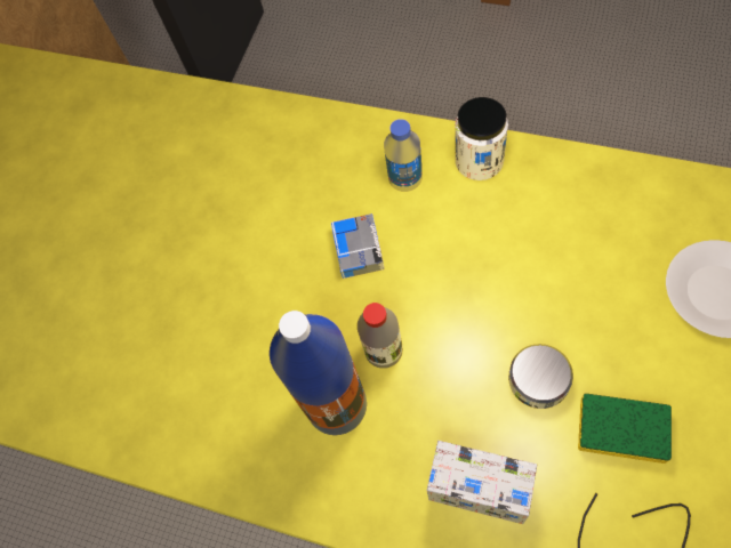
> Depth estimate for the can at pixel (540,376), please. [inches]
The can at pixel (540,376) sits about 38.6 inches away.
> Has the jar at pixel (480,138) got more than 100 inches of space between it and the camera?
no
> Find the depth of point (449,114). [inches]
The camera is 80.8 inches from point (449,114).
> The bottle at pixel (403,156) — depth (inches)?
The bottle at pixel (403,156) sits about 42.8 inches away.
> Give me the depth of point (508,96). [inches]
It's roughly 81.0 inches from the lens.
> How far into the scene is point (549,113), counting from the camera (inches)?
It's about 79.4 inches away.
